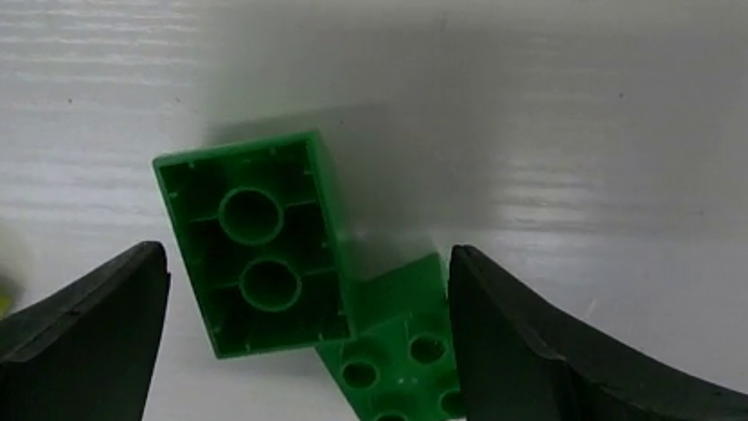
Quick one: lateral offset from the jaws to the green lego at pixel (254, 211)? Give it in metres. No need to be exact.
left by 0.01 metres
